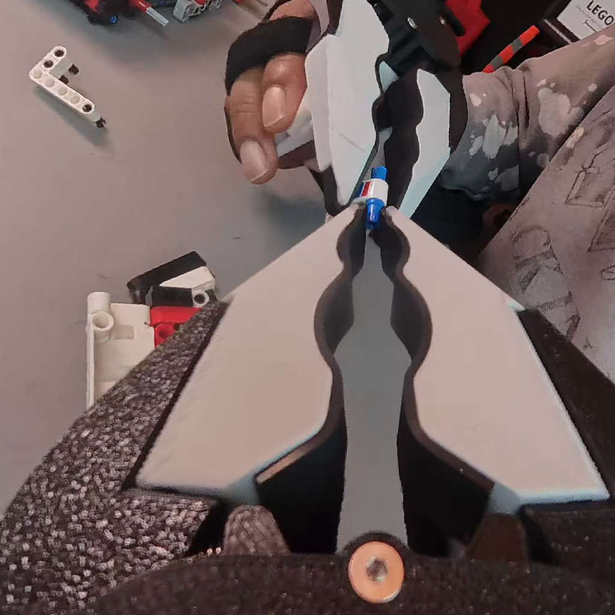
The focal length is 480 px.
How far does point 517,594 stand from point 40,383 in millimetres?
177

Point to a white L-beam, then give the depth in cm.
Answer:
(64, 85), 25.7 cm

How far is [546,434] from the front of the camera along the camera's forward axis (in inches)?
2.71

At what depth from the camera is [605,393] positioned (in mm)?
73

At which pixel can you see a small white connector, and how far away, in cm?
(375,188), 14.7 cm

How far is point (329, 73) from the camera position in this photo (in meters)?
0.154

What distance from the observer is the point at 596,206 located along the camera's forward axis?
0.893 feet

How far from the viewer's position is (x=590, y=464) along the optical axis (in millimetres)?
64

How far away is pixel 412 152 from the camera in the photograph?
17.0 cm

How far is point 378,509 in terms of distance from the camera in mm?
221

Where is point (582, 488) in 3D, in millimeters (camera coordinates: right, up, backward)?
(37, -24, -62)

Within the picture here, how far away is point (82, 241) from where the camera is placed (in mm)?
226

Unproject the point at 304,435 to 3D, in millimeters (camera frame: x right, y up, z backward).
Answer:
(0, -18, -73)

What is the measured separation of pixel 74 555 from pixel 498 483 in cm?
5.3
